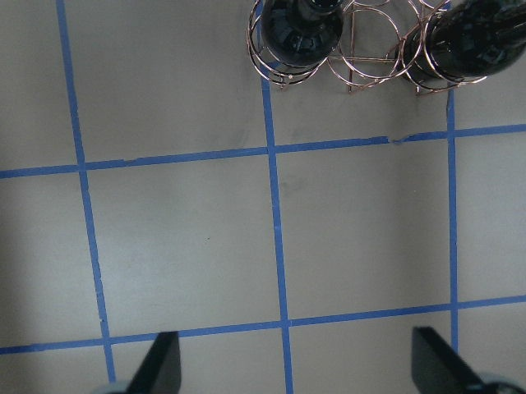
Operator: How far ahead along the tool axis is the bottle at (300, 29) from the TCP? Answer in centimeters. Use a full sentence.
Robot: In the pointing direction, the distance still to close between the jaws and the bottle at (300, 29) is 15.8 cm.
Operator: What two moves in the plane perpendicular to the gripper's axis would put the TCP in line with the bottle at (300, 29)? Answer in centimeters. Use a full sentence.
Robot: The sideways and vertical offset from the gripper's axis to the bottle at (300, 29) is 1.6 cm right and 17.8 cm up.
